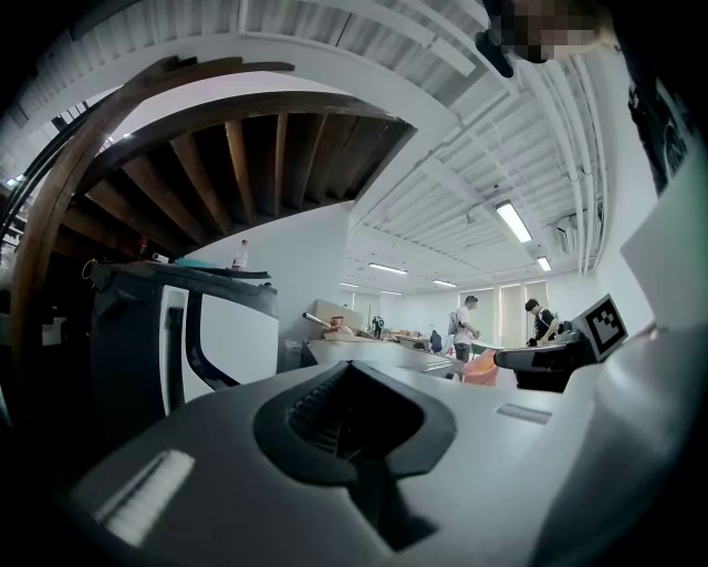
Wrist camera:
What's the depth of point x=257, y=340 in this frame?
A: 0.5 m B: 1.0 m
A
Between point x=207, y=329 and point x=459, y=167, which is nearer the lens?
A: point x=207, y=329 B: point x=459, y=167
A
Say the depth of point x=337, y=287.
A: 3.3 m B: 5.3 m C: 8.4 m D: 2.0 m
D
Looking at this photo, what's the depth of point x=488, y=194?
A: 1.7 m B: 3.7 m
A
I'm checking: point x=495, y=233 further than 1.5 m from the camera?
A: No B: Yes
B
